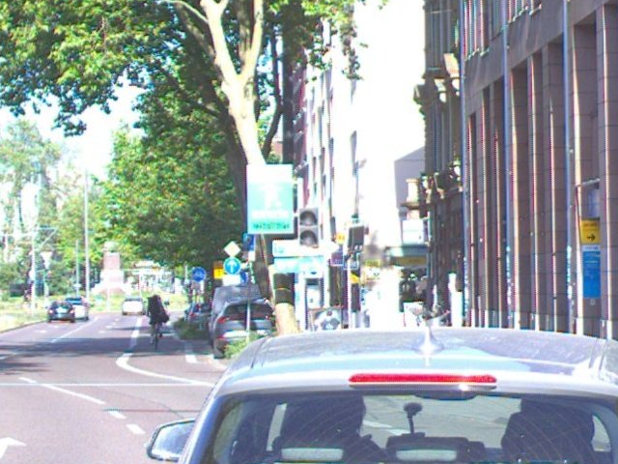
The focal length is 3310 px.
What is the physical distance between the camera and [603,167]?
245 feet

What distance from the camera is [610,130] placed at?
74264 millimetres

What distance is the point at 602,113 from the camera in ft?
245

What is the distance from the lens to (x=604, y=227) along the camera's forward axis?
244ft

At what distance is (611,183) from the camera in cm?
7428
